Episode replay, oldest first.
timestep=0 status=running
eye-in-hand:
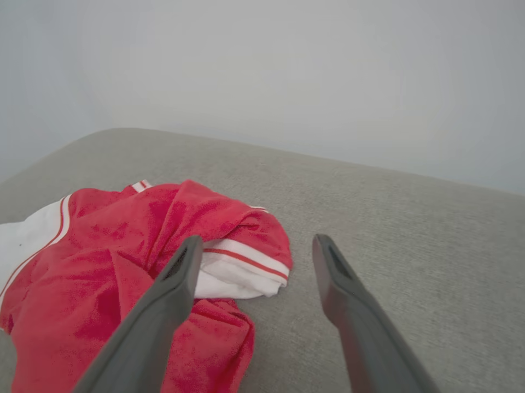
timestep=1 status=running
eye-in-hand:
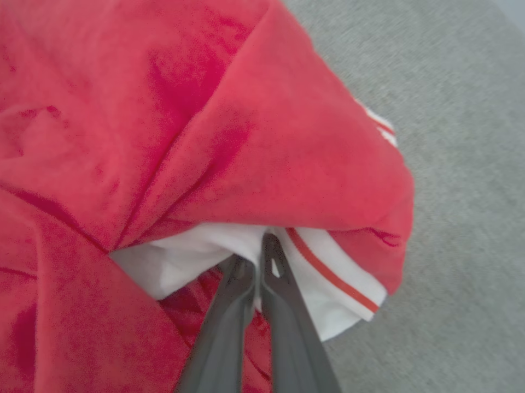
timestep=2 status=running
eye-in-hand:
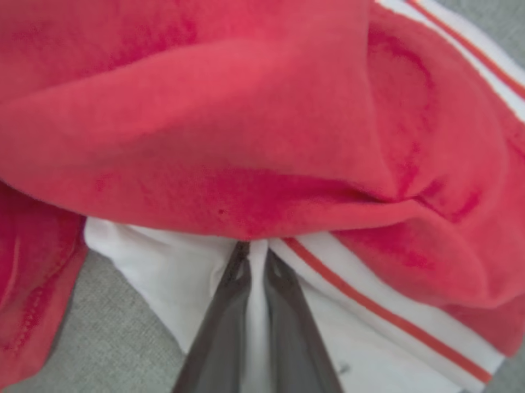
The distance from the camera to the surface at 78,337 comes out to 4.1 in.
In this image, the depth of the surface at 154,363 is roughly 3.9 in.
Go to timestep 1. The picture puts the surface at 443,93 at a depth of 6.0 in.
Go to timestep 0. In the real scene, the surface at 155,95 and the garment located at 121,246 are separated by 20.4 in, point to point.
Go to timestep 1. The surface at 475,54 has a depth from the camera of 6.5 in.
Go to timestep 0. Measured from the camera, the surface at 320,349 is 7.2 in away.
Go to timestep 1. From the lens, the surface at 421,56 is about 6.2 in away.
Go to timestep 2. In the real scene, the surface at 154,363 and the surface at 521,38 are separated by 7.2 in, point to point.
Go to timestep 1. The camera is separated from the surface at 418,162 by 5.6 in.
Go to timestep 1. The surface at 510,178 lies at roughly 5.9 in from the camera.
